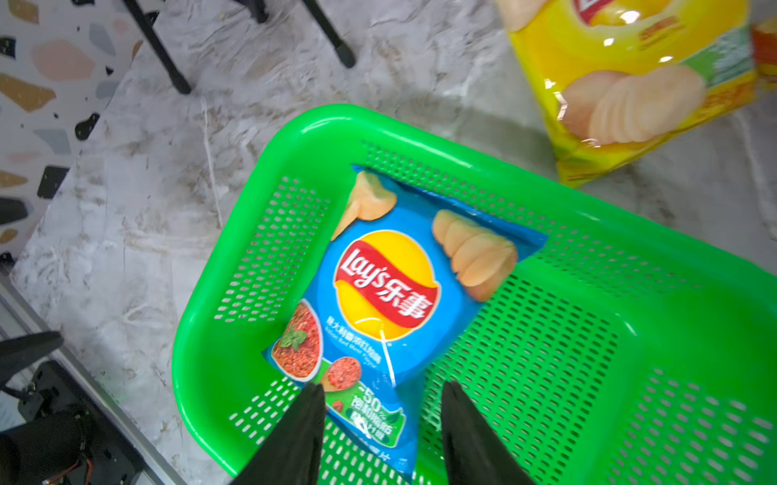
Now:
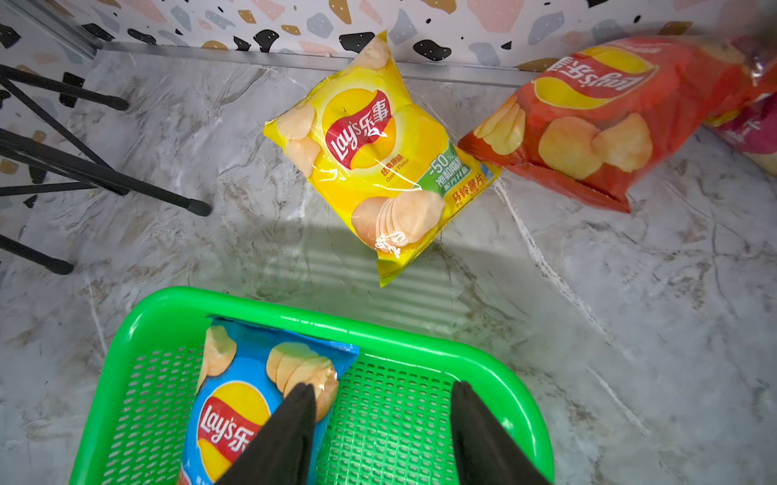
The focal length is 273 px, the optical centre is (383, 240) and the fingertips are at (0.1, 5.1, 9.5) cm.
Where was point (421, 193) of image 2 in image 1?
[685, 74]
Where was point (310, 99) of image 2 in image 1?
out of view
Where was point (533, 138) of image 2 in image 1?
out of view
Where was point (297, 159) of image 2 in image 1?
[511, 4]
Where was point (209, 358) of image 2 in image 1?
[361, 200]
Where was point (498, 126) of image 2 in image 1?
out of view
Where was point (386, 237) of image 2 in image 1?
[606, 126]
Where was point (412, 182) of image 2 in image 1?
[679, 57]
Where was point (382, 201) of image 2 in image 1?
[618, 77]
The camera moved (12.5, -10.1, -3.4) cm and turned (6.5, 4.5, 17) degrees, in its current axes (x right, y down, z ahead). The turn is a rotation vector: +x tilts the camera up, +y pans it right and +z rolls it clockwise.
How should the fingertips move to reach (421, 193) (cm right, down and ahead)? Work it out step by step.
Match in image 1: (685, 74)
Lens distortion: small
Without the rotation = (685, 74) rotated by (-6.5, -4.5, -17) degrees = (575, 57)
Parallax in x = 575 - 421 = 154 px
Pixels from centre = 575 - 383 = 192 px
Depth = (focal length * move right - pixels from centre * move ahead) / parallax = (273 * 12.5 - 192 * (-3.4)) / 154 = (3412.5 - (-652.8)) / 154 = 4065.3 / 154 = 26.4 cm
Right of the camera ~ 3.7 cm
Down from the camera ~ -4.3 cm
From the fingertips = (right, down, depth) - fingertips = (3.7, -4.3, 26.4) - (0.1, 5.1, 9.5) = (3.6, -9.4, 16.9) cm
Is that point where the fingertips would close? no
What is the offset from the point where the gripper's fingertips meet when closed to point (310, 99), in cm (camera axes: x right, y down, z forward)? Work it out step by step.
Match in image 1: out of view, so can't triangulate
Estimated depth ~ 27.5 cm
Right of the camera ~ -7.3 cm
Down from the camera ~ -13.4 cm
From the fingertips = (right, down, depth) - fingertips = (-7.3, -13.4, 27.5) - (0.1, 5.1, 9.5) = (-7.4, -18.5, 18.0) cm
Is that point where the fingertips would close? no
